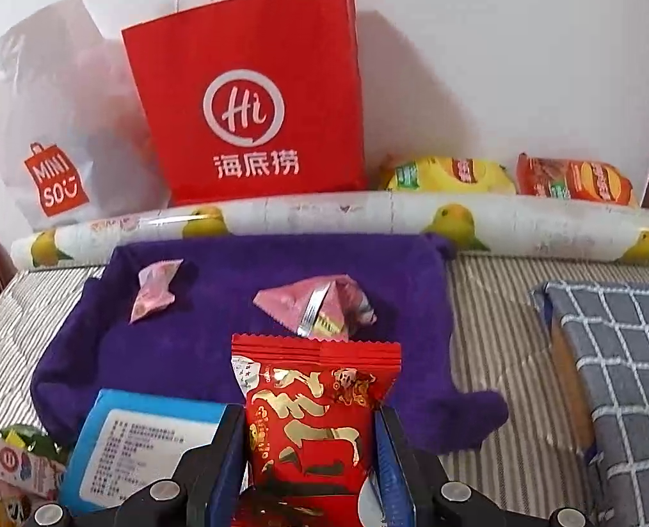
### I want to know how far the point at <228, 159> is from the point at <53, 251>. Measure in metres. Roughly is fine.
0.26

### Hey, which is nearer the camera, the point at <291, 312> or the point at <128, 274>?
point at <291, 312>

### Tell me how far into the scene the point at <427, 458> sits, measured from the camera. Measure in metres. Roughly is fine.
0.09

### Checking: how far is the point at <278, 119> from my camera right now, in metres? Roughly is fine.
0.38

